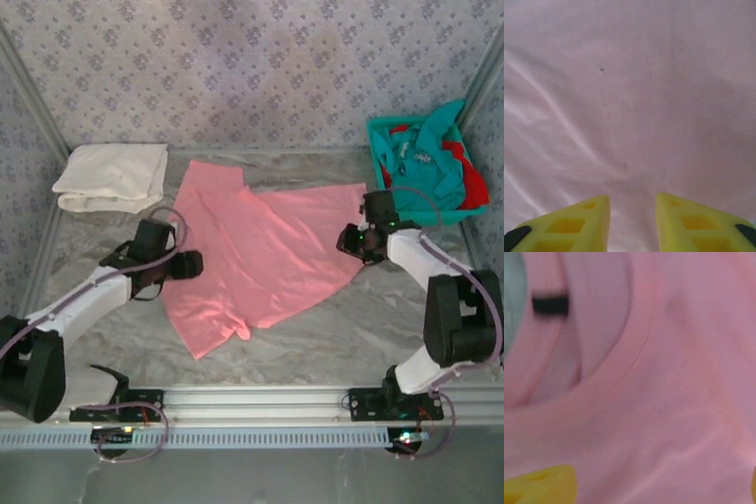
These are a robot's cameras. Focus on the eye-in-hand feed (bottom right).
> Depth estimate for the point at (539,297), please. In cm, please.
It's 17 cm away.
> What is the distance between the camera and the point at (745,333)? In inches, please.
Roughly 7 in.
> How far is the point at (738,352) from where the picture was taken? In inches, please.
About 7 in from the camera.
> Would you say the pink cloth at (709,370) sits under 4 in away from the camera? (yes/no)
no
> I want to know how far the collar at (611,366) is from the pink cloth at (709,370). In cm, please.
Around 7 cm, point to point.
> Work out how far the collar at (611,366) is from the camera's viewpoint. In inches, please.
Around 7 in.
